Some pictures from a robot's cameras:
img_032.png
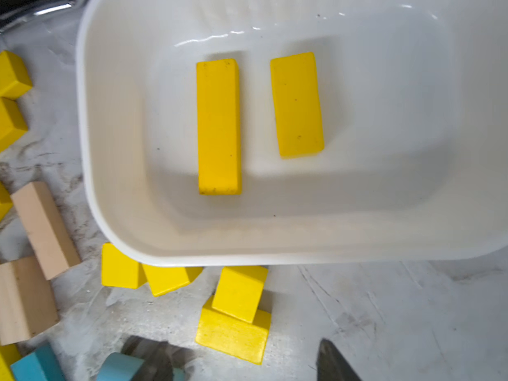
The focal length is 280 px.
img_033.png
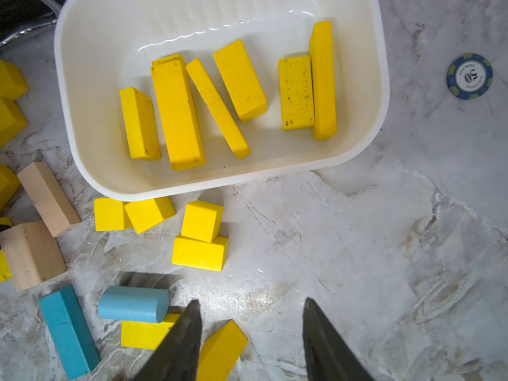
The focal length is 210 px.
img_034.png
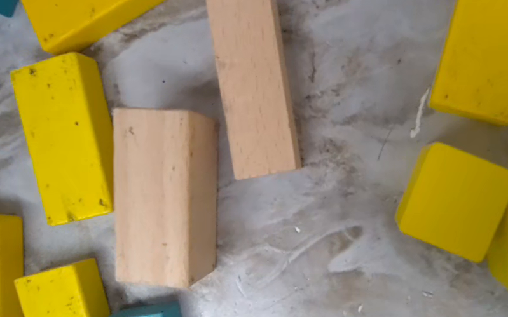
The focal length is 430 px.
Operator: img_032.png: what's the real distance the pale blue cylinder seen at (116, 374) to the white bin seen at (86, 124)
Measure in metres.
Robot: 0.170 m.
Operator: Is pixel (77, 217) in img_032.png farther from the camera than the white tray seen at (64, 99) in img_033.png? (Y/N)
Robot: Y.
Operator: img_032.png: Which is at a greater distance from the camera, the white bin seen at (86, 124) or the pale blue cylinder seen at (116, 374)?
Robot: The pale blue cylinder.
